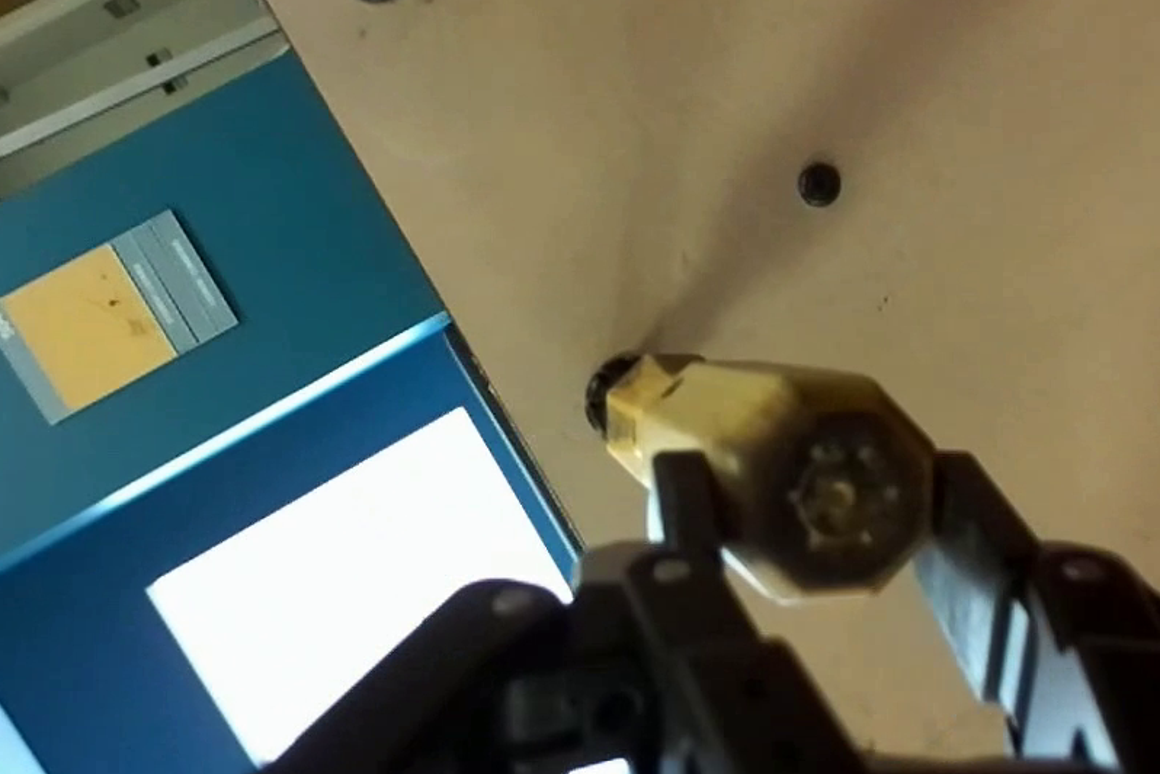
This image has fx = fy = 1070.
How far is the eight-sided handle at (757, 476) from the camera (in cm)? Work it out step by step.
Real size ≈ 3.5 cm
Opposite edges: (747, 581), (769, 364)
Size in the image = √((769 − 747)² + (581 − 364)²) = 218 px
Depth = focal length × real size / size in the image = 1070 × 3.5 / 218 = 17.2 cm
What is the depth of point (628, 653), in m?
0.12
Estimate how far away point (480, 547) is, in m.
3.24
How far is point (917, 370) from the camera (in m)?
0.34
